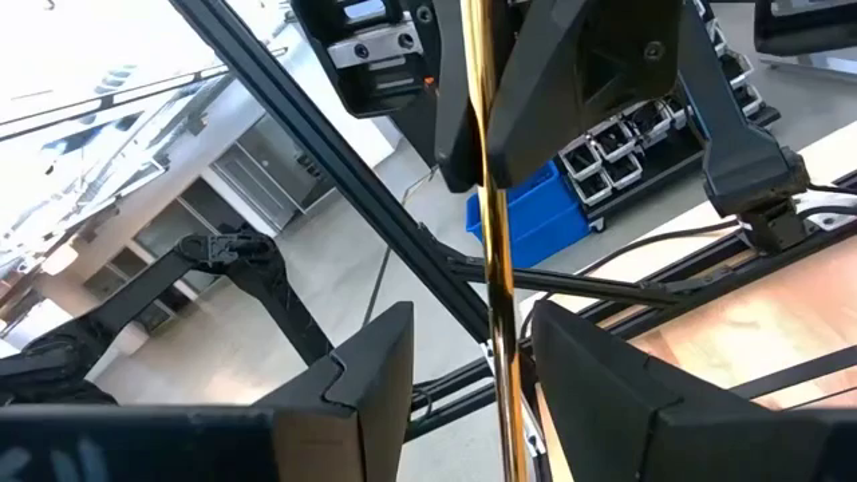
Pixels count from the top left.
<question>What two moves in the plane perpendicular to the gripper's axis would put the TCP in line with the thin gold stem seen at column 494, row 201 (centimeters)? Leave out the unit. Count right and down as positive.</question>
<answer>(+0.5, -2.9)</answer>
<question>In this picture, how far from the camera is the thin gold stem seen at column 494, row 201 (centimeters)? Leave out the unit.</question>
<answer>10.1</answer>
